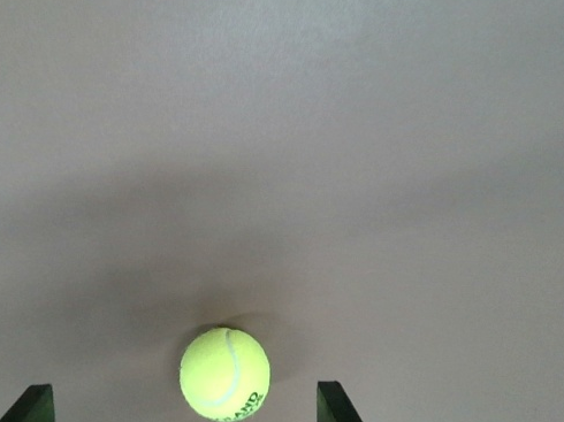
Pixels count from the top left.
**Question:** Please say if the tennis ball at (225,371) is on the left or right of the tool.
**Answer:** Going by the photo, right.

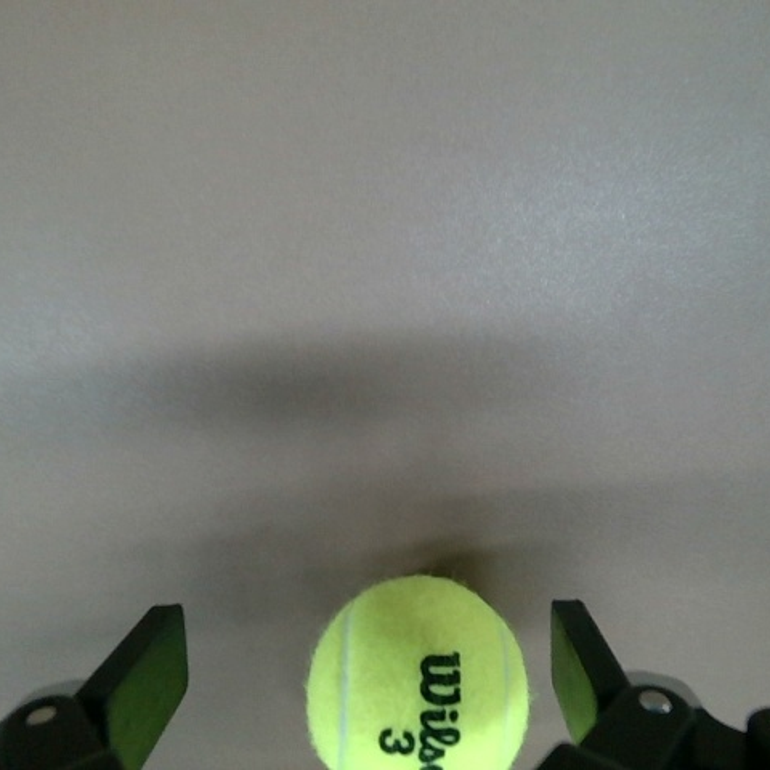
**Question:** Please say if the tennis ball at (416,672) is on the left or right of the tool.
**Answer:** Going by the photo, right.

